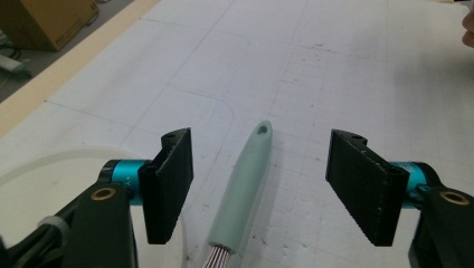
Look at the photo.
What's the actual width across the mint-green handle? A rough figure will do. about 23 millimeters
